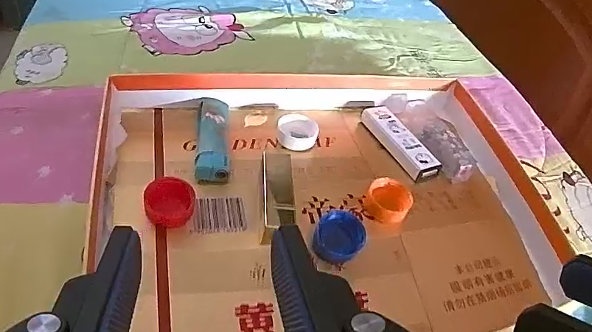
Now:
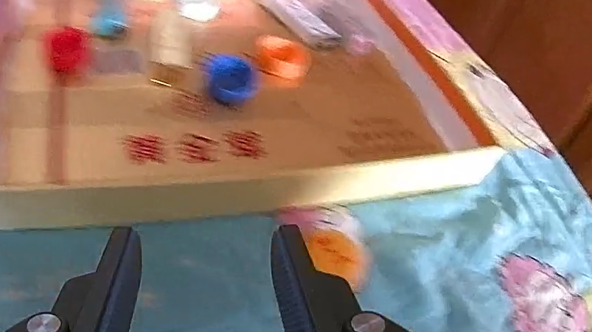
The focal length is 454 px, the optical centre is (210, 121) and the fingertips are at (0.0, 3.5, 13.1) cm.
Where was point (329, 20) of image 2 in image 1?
[429, 143]
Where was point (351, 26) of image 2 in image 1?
[450, 146]
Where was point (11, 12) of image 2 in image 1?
[104, 147]
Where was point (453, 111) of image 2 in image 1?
[546, 239]
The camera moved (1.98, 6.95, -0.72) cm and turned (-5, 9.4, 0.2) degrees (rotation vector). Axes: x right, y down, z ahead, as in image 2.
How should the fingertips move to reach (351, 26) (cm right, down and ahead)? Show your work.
In image 1: (450, 146)
Lens distortion: too large to triangulate
Depth ~ 33.6 cm
Right of the camera ~ 11.0 cm
Down from the camera ~ -7.4 cm
Offset = (right, down, depth) - fingertips = (11.0, -7.4, 33.6) - (0.0, 3.5, 13.1) = (11.0, -10.9, 20.5) cm
Between the fingers? no
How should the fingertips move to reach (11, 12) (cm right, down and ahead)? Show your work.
In image 1: (104, 147)
Lens distortion: too large to triangulate
Depth ~ 28.0 cm
Right of the camera ~ -13.5 cm
Down from the camera ~ -7.4 cm
Offset = (right, down, depth) - fingertips = (-13.5, -7.4, 28.0) - (0.0, 3.5, 13.1) = (-13.5, -10.9, 14.9) cm
Between the fingers? no
